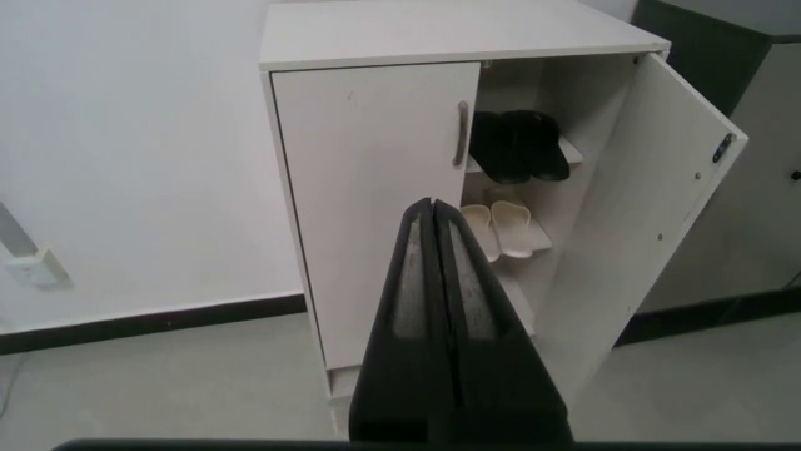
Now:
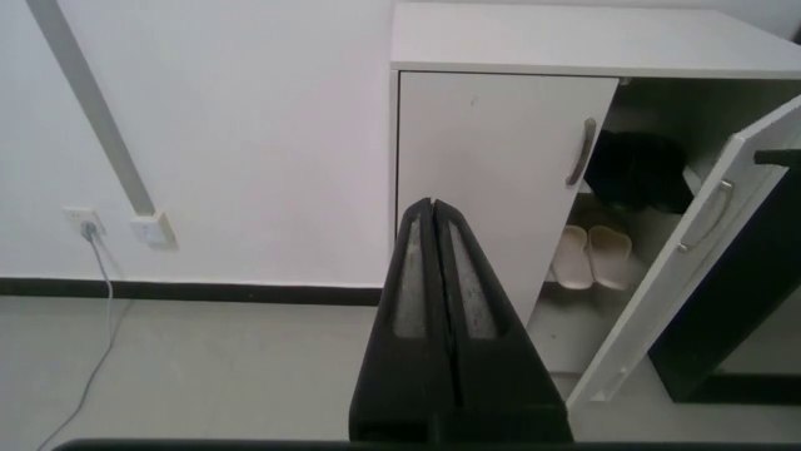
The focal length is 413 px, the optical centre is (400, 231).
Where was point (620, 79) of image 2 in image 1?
[481, 63]
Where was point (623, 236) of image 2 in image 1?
[522, 207]
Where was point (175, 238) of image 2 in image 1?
[68, 276]
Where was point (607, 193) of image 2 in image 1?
[495, 170]
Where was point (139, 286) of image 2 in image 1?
[32, 335]
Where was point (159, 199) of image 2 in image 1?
[40, 236]
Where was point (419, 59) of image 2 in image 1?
[288, 59]
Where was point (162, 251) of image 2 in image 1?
[53, 292]
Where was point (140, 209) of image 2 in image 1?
[17, 250]
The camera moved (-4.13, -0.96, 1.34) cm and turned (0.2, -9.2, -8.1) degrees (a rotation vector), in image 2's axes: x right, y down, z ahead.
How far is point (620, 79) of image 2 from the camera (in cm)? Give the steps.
Match in image 1: (481, 63)
Lens distortion: small
With the camera's turn undone = (481, 63) rotated by (-0.2, 9.2, 8.1) degrees = (577, 75)
Parallax in x = 577 - 620 = -43 px
Pixels from centre = 577 - 400 = 177 px
Depth = (focal length * move right - pixels from centre * move ahead) / parallax = (413 * (-4.13) - 177 * 1.34) / (-43) = (-1705.69 - 237.18) / (-43) = -1942.87 / (-43) = 45.2 cm
